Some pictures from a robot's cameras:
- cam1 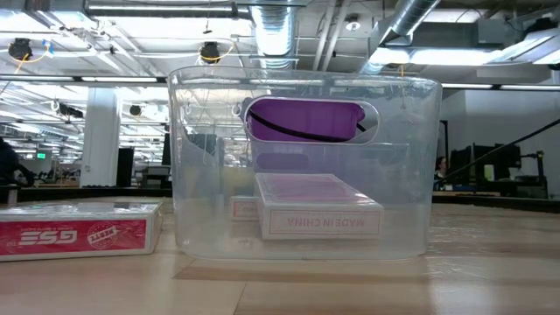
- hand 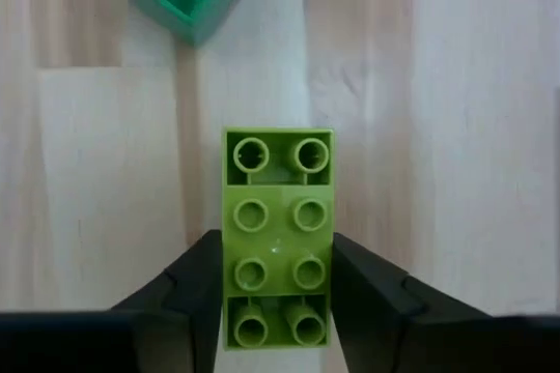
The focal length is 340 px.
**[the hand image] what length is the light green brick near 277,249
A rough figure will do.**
6 cm

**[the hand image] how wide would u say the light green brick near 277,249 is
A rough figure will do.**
3 cm

